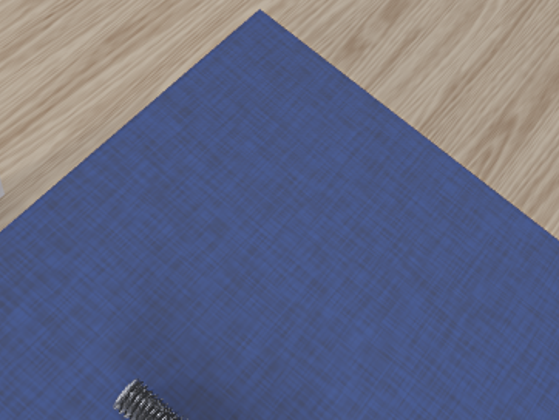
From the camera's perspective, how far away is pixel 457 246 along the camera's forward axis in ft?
1.35

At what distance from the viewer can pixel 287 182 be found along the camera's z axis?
410 mm

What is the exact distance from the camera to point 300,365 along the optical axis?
37.2 centimetres

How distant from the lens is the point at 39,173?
1155 millimetres

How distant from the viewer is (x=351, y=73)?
132.7 cm

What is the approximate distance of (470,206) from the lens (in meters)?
0.42

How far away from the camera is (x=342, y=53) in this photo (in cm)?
134.2

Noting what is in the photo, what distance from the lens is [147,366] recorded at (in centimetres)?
36.0
